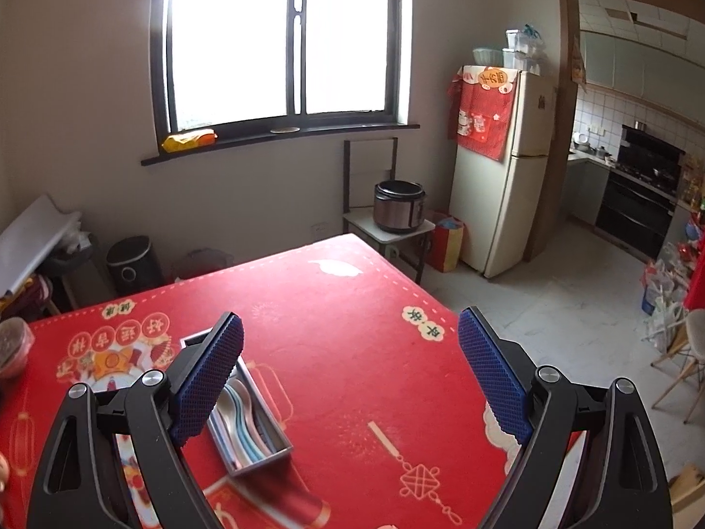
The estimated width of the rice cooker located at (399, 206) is 0.9 feet.
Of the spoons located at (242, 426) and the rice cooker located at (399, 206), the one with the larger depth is the rice cooker.
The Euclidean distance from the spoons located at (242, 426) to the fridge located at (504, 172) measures 5.8 feet.
